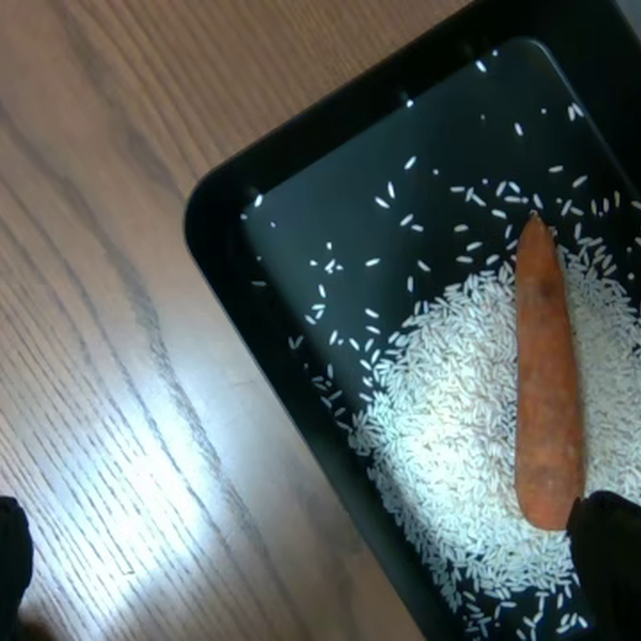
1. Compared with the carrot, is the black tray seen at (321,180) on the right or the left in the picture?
left
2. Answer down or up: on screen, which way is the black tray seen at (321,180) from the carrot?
up
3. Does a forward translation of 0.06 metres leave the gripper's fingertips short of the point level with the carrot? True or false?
true
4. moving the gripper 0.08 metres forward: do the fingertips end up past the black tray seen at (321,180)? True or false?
false
